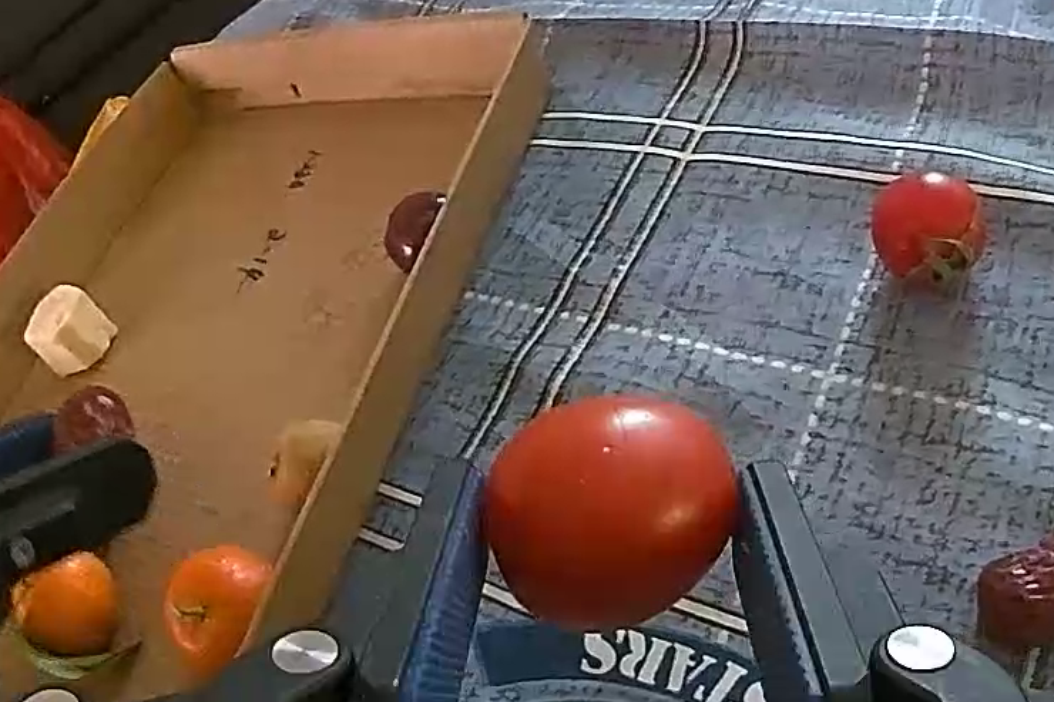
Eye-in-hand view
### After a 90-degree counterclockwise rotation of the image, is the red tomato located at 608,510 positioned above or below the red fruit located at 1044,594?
below

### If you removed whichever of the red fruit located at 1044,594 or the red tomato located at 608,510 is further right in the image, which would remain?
the red tomato

